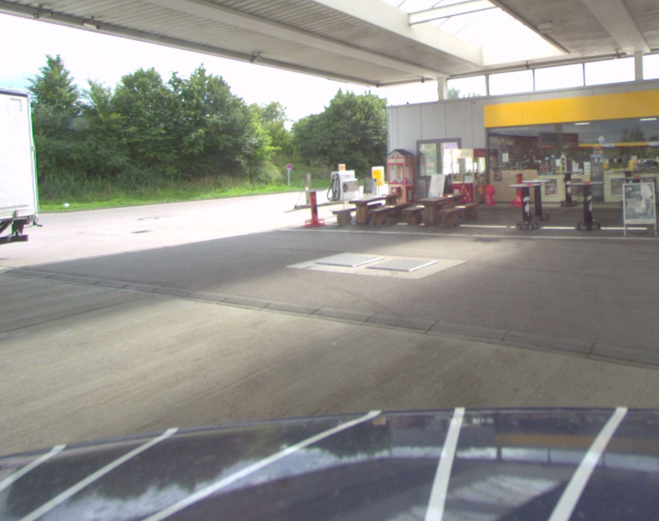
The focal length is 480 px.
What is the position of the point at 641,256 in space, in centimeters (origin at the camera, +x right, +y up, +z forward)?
(546, -6, 757)

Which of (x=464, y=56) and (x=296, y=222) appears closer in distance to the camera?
(x=464, y=56)

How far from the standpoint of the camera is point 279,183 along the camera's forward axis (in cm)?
3691

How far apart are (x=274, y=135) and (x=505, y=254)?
3437 cm

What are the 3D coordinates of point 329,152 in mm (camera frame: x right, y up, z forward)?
(28, 9044, 41450)

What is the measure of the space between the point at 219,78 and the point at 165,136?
19.9 ft

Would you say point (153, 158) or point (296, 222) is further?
point (153, 158)

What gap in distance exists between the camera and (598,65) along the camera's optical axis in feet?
43.5

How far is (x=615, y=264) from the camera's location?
7.15 meters

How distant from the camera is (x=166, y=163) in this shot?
3327cm

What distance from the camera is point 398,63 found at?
14.4 meters

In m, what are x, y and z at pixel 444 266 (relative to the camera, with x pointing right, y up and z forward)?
(2.03, -0.14, 8.45)

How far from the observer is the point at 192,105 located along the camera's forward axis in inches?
1317

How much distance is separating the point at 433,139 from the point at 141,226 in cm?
1172

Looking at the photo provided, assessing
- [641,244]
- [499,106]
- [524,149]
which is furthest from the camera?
[524,149]

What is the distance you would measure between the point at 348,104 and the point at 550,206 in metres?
29.7

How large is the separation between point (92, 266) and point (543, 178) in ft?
41.0

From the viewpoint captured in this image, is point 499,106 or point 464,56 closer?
point 464,56

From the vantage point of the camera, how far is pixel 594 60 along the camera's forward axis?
13245 millimetres

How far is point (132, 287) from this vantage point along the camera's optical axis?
29.1ft

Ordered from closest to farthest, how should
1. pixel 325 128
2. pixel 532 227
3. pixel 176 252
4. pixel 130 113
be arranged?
pixel 532 227
pixel 176 252
pixel 130 113
pixel 325 128

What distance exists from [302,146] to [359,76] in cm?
2501

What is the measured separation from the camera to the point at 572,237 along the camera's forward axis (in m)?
10.0
